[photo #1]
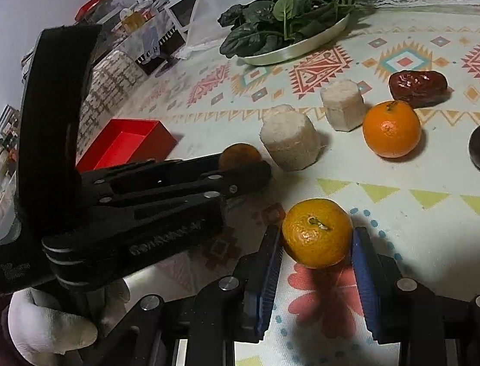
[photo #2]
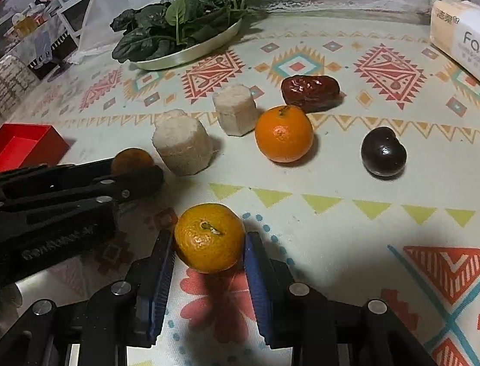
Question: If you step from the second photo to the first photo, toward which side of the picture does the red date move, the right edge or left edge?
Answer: Right edge.

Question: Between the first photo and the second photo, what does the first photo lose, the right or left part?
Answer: Right.

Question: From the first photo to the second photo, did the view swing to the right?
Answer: Yes.

